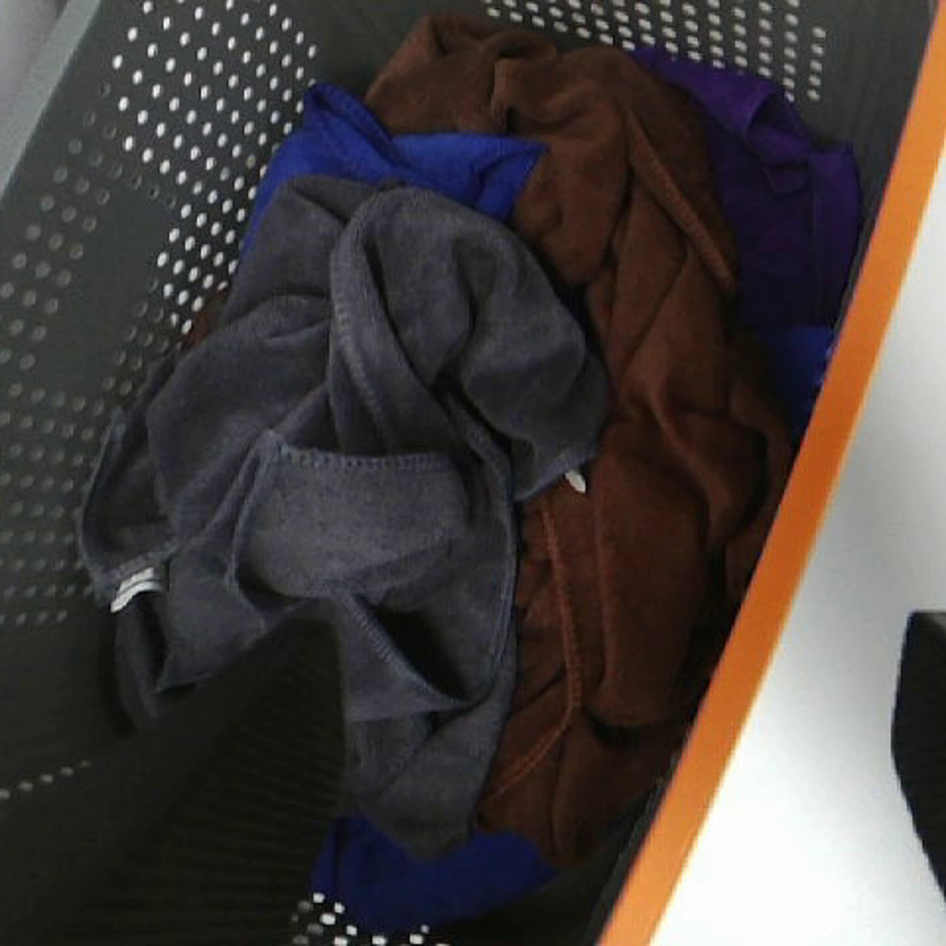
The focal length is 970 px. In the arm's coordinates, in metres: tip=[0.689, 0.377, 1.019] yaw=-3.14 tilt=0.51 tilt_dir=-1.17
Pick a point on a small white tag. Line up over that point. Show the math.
Small white tag: at (131, 586)
Spot straight below the gripper: (734, 589)
Error right in the image ≈ -0.229 m
Error up in the image ≈ -0.004 m
Image right, in the arm's axes = (cos(yaw), sin(yaw)) = (cos(-3.14), sin(-3.14)) = (-1.000, -0.002)
Image up, in the arm's axes = (-sin(yaw), cos(yaw)) = (0.002, -1.000)
Move = error right × image right + error up × image up = -0.229 × (-1.000, -0.002) + (-0.004) × (0.002, -1.000) = (0.229, 0.004) m
New position = tip + move = (0.689, 0.377) + (0.229, 0.004) = (0.918, 0.381) m
Length of the move = √(0.229² + 0.004²) = 0.229 m
Already lined up (within 0.02 m)? 0.229 ≥ 0.02, so no
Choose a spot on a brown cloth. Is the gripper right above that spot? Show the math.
Brown cloth: at (649, 397)
Spot straight below the gripper: (734, 589)
Error right in the image ≈ -0.028 m
Error up in the image ≈ 0.065 m
Image right, in the arm's axes = (cos(yaw), sin(yaw)) = (cos(-3.14), sin(-3.14)) = (-1.000, -0.002)
Image up, in the arm's axes = (-sin(yaw), cos(yaw)) = (0.002, -1.000)
Move = error right × image right + error up × image up = -0.028 × (-1.000, -0.002) + 0.065 × (0.002, -1.000) = (0.028, -0.065) m
New position = tip + move = (0.689, 0.377) + (0.028, -0.065) = (0.717, 0.312) m
Length of the move = √(0.028² + (-0.065)²) = 0.071 m
Lined up (within 0.02 m)? 0.071 ≥ 0.02, so no
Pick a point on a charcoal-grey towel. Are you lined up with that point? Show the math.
Charcoal-grey towel: at (363, 434)
Spot straight below the gripper: (734, 589)
Error right in the image ≈ -0.126 m
Error up in the image ≈ 0.051 m
Image right, in the arm's axes = (cos(yaw), sin(yaw)) = (cos(-3.14), sin(-3.14)) = (-1.000, -0.002)
Image up, in the arm's axes = (-sin(yaw), cos(yaw)) = (0.002, -1.000)
Move = error right × image right + error up × image up = -0.126 × (-1.000, -0.002) + 0.051 × (0.002, -1.000) = (0.126, -0.051) m
New position = tip + move = (0.689, 0.377) + (0.126, -0.051) = (0.815, 0.326) m
Length of the move = √(0.126² + (-0.051)²) = 0.136 m
Lined up (within 0.02 m)? 0.136 ≥ 0.02, so no
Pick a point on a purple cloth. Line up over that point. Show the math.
Purple cloth: at (787, 196)
Spot straight below the gripper: (734, 589)
Error right in the image ≈ 0.017 m
Error up in the image ≈ 0.155 m
Image right, in the arm's axes = (cos(yaw), sin(yaw)) = (cos(-3.14), sin(-3.14)) = (-1.000, -0.002)
Image up, in the arm's axes = (-sin(yaw), cos(yaw)) = (0.002, -1.000)
Move = error right × image right + error up × image up = 0.017 × (-1.000, -0.002) + 0.155 × (0.002, -1.000) = (-0.017, -0.155) m
New position = tip + move = (0.689, 0.377) + (-0.017, -0.155) = (0.672, 0.222) m
Length of the move = √((-0.017)² + (-0.155)²) = 0.156 m
Already lined up (within 0.02 m)? 0.156 ≥ 0.02, so no
